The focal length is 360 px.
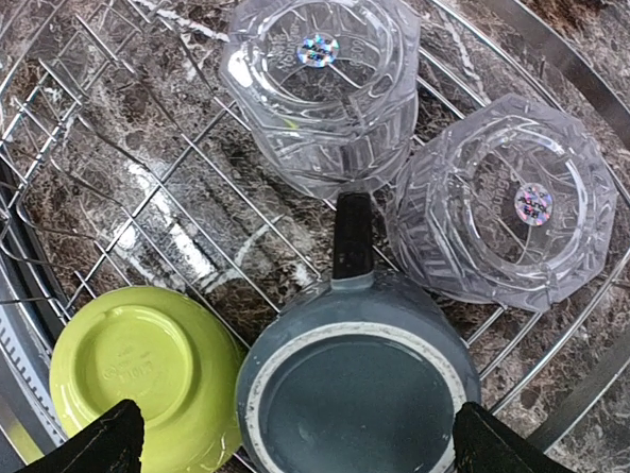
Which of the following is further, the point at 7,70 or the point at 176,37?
the point at 7,70

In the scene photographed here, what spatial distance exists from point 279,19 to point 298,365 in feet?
0.362

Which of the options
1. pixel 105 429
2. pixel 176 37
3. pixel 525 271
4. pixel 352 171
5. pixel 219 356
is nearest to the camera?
pixel 105 429

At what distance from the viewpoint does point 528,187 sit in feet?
0.321

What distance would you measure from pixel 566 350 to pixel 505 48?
20.8 centimetres

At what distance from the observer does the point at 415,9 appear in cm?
21.3

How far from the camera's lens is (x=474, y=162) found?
0.100 meters

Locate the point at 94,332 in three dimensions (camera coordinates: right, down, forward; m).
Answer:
(-0.099, 0.043, 0.138)

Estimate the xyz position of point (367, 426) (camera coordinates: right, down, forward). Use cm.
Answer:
(1.7, 5.9, 10.2)

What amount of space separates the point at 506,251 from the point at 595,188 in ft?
0.129

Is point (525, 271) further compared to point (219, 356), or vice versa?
point (219, 356)

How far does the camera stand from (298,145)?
11.6 centimetres

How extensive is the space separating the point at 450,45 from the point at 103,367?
0.892 ft

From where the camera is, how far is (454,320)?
208 millimetres

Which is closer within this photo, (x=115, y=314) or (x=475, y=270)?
(x=475, y=270)

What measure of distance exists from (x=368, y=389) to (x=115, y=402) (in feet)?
0.346

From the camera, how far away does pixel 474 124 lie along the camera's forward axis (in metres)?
0.099

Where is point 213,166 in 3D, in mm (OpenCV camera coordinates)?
(-66, -46, 229)

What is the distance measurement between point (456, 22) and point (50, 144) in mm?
336

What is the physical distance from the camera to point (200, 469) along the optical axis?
14.3 cm

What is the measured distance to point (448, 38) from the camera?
0.210 metres

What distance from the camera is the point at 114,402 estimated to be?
12.6cm

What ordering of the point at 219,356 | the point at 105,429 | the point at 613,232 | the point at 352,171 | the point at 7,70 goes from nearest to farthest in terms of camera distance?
the point at 105,429
the point at 352,171
the point at 219,356
the point at 613,232
the point at 7,70
